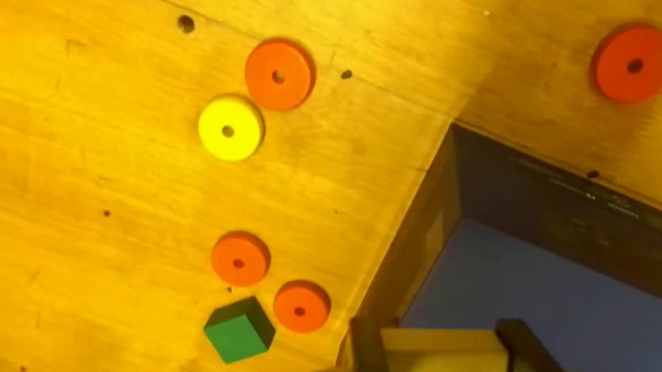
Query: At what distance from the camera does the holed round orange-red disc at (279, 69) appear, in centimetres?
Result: 32.2 centimetres
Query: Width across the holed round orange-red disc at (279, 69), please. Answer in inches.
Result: 1.4 inches
